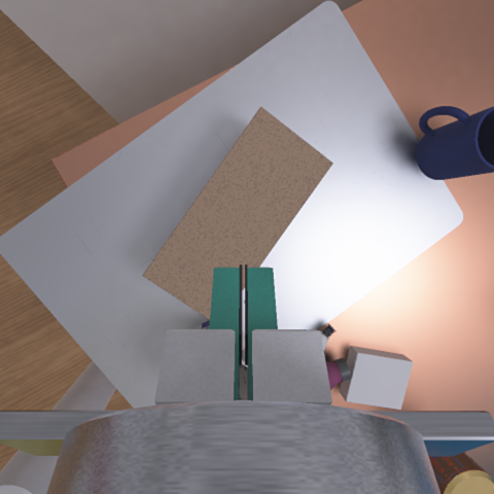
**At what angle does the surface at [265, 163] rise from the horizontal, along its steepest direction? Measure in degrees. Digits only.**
0

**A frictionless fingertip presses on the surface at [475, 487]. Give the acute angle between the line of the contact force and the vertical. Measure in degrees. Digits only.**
0

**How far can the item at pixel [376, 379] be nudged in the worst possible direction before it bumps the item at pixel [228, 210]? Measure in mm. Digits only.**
198

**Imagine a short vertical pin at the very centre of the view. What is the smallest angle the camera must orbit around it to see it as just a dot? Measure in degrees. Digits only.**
8

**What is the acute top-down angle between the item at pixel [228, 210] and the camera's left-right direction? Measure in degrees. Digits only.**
54

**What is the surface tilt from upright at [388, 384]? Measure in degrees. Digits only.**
90

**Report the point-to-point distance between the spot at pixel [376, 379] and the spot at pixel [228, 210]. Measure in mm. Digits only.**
324

